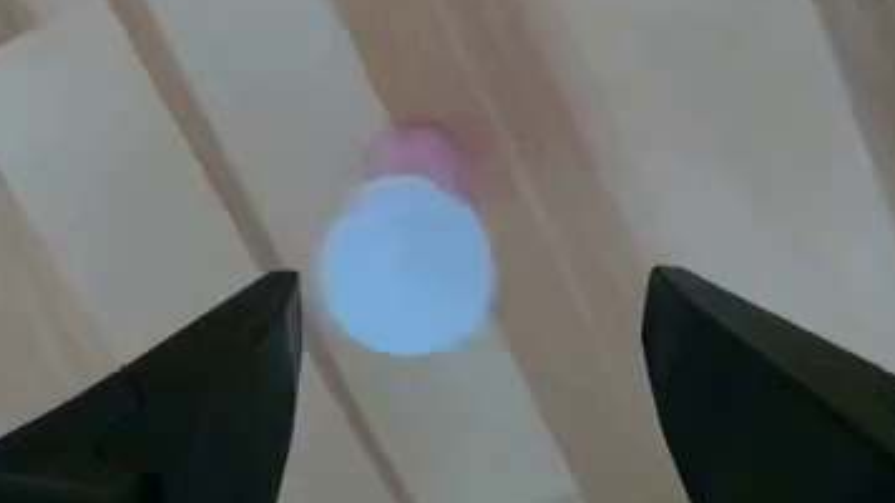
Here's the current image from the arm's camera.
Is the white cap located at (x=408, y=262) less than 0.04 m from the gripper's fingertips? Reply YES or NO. YES.
